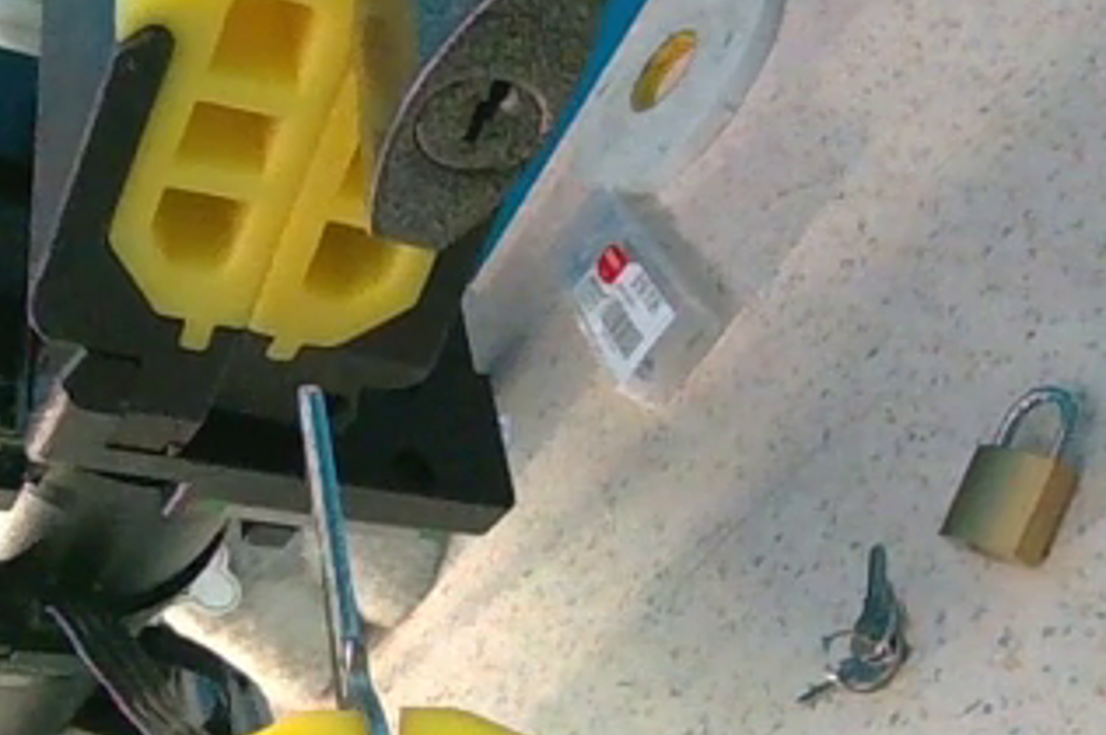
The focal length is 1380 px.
Q: Which is true of the grey padlock at (x=488, y=1) compared with the brass padlock at (x=1020, y=477): it is farther from the camera, or it is closer to the camera?
A: Closer
Q: To bring the grey padlock at (x=488, y=1) to the brass padlock at (x=1020, y=477), should the robot move it toward the left or the right side of the image?
A: Right
Q: For the tape roll to end up at the keyhole, does it shift right or left?
A: Left
Q: Which way, closer to the camera or farther from it, must the tape roll be carried to arrive at the brass padlock at (x=1020, y=477)?
A: Closer
Q: Can you tell me if the brass padlock at (x=1020, y=477) is narrow enough for a gripper that opens to 4cm? Write 1 for yes and 0 for no.
A: 1
Q: If the keyhole stays put, does the brass padlock at (x=1020, y=477) need a nudge closer to the camera or farther from the camera to meet it?
A: Closer
Q: To be placed on the brass padlock at (x=1020, y=477), does the grey padlock at (x=488, y=1) have to go down or up in the frame?
A: Down
Q: Using the keyhole as the origin, is the brass padlock at (x=1020, y=477) up or down along the image's vertical axis?
A: Down
